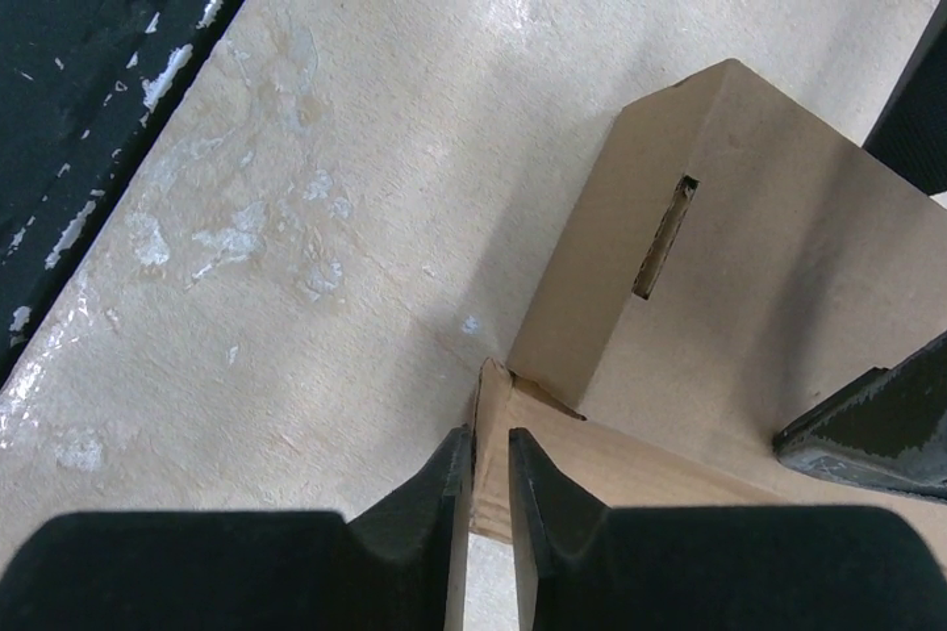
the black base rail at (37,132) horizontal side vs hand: Left.
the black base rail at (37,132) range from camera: 13.5 centimetres.
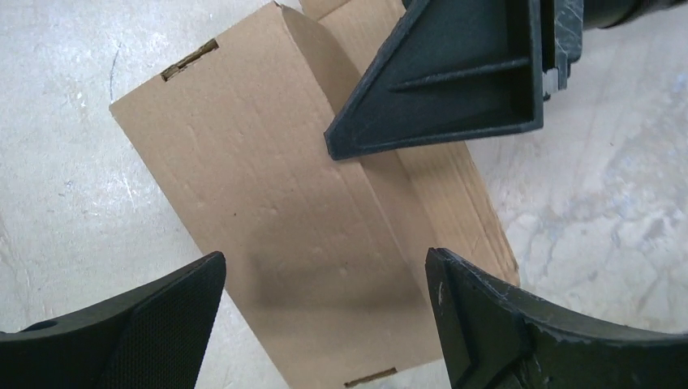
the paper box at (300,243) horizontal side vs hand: Left.
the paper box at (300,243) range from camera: 16.0 centimetres.
